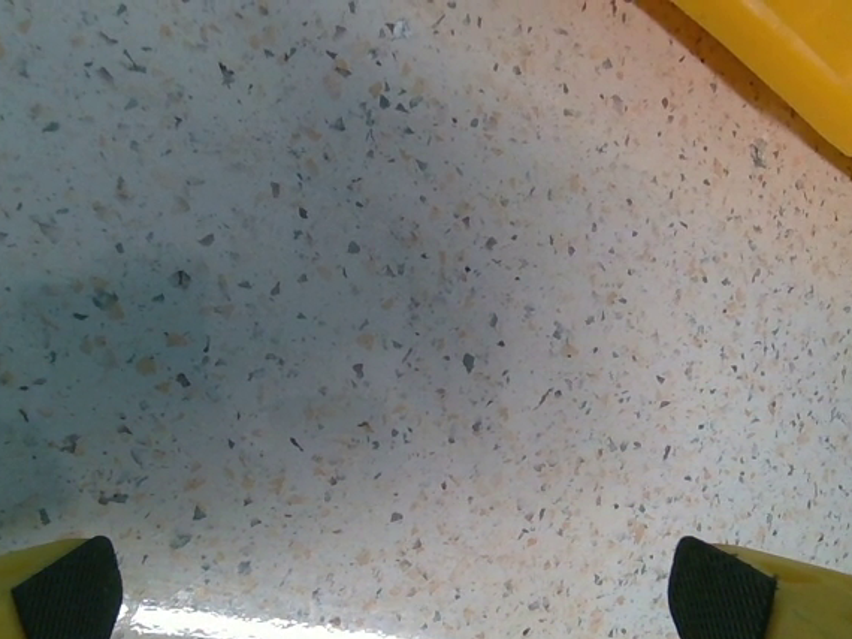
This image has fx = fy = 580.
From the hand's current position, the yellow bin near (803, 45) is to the right.
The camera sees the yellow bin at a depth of 5.0 in.
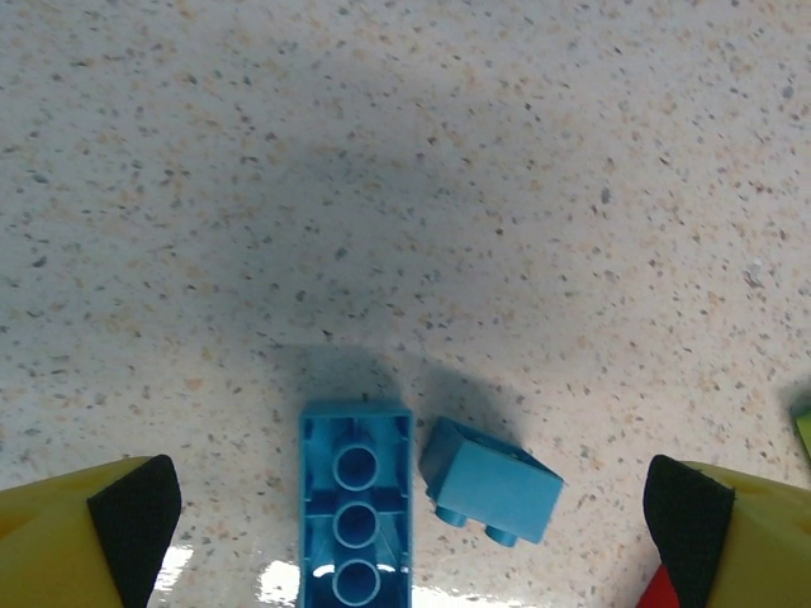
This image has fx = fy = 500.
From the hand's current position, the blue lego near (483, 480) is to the right.
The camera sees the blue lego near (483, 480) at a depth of 5.5 in.
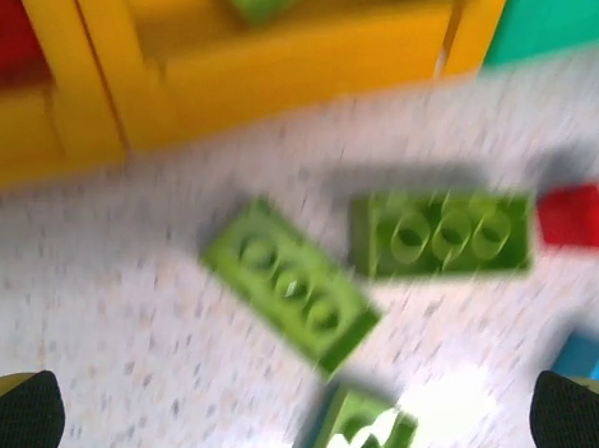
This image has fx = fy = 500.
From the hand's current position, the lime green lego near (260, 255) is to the left.
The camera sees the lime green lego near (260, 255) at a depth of 6.8 in.
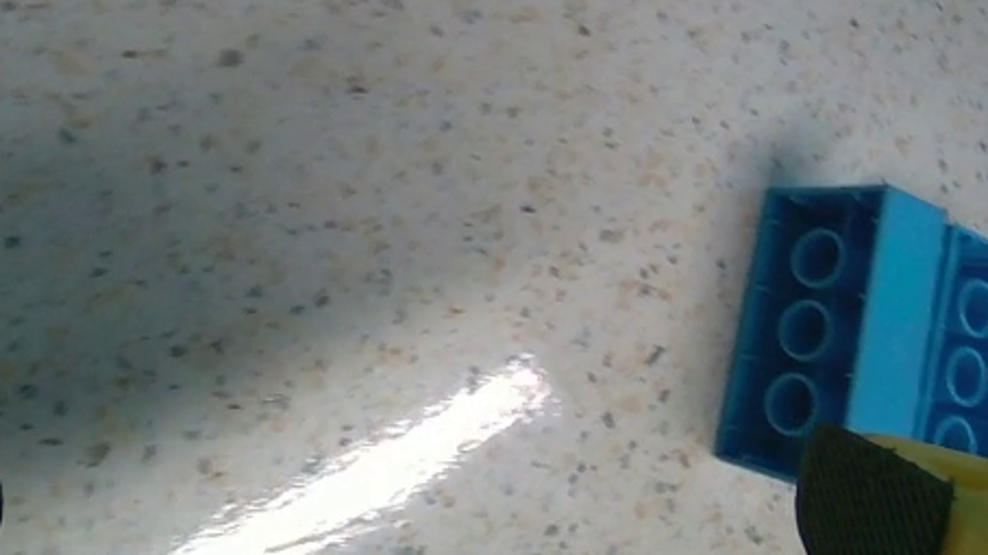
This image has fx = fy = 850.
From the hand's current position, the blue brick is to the right.
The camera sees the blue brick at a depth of 6.6 in.
